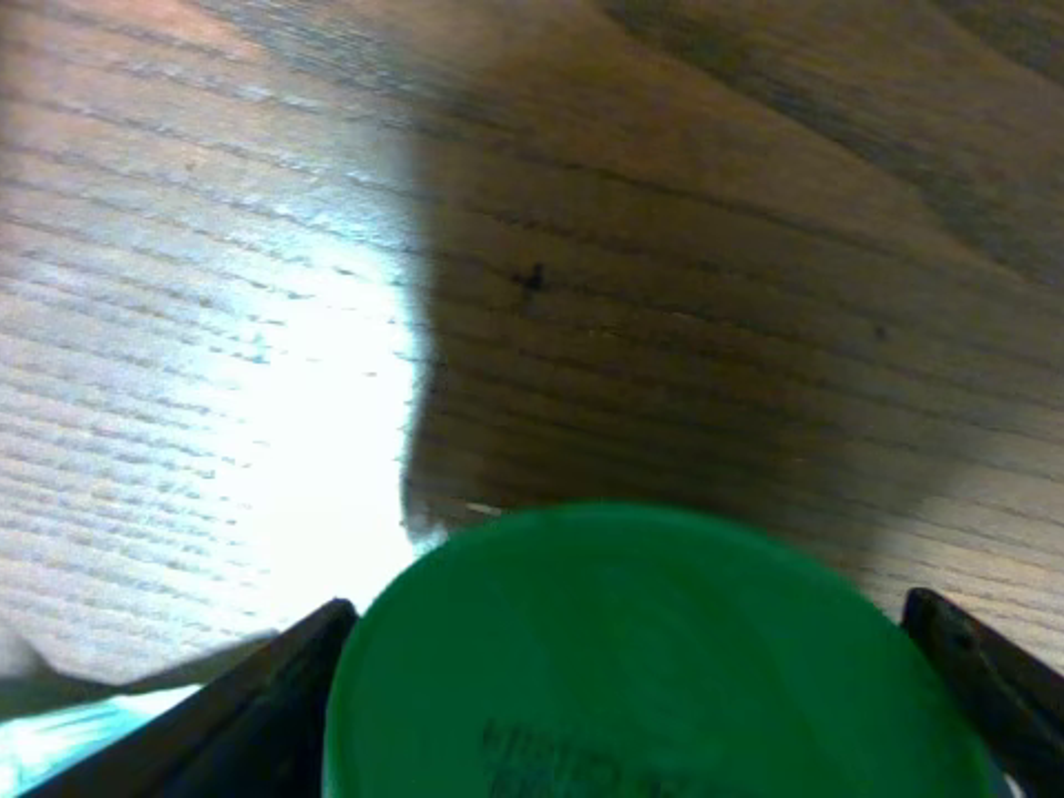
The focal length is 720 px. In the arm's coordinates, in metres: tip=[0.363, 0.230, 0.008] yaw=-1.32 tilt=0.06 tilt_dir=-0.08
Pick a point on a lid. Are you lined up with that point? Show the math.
Lid: at (612, 652)
Where the gripper would land: (615, 576)
Offset right in the picture ≈ -0.001 m
Offset up in the picture ≈ 0.017 m (measured parallel to the ground, though from here the point appears below the landing spot)
Picture right, in the arm's axes = (cos(yaw), sin(yaw)) = (cos(-1.32), sin(-1.32)) = (0.248, -0.969)
Picture up, in the arm's axes = (-sin(yaw), cos(yaw)) = (0.969, 0.248)
Move = offset right × picture right + offset up × picture up = -0.001 × (0.248, -0.969) + 0.017 × (0.969, 0.248) = (0.016, 0.005) m
Target = tip + move = (0.363, 0.230) + (0.016, 0.005) = (0.379, 0.235) m
Distance to move = √(0.016² + 0.005²) = 0.017 m
Lined up (within 0.02 m)? 0.017 < 0.02, so yes
